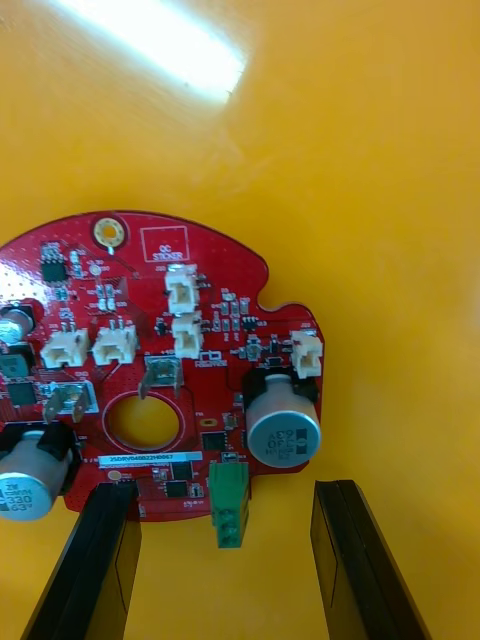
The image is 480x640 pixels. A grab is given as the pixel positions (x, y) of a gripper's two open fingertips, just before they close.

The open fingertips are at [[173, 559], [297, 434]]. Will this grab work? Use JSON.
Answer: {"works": false, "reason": "blocked"}

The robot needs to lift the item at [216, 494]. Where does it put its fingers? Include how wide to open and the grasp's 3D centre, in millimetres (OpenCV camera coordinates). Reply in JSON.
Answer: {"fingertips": [[167, 494], [289, 491]], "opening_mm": 33, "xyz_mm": [0, 50, 106]}

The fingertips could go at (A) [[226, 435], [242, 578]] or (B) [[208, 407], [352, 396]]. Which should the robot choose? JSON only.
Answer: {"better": "B", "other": "finger_hits_object"}

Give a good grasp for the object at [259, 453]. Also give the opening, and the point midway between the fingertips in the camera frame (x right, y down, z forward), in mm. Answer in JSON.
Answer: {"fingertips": [[277, 475], [285, 266]], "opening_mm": 57, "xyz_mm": [12, 17, 91]}

